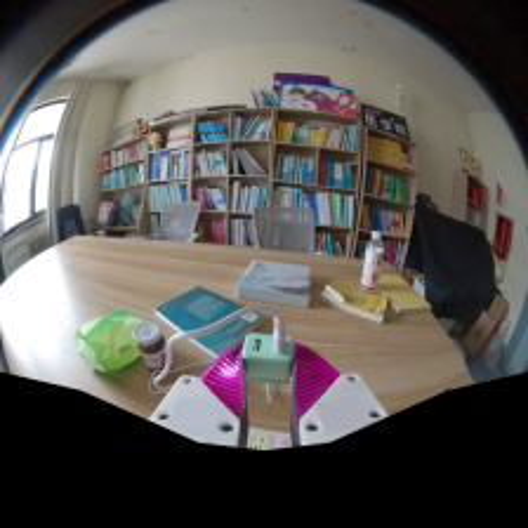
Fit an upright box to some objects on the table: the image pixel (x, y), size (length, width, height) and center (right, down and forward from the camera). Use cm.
brown jar: [149, 338], [5.4, 5.2, 9.6], [-20.6, 16.3, 31.8] cm

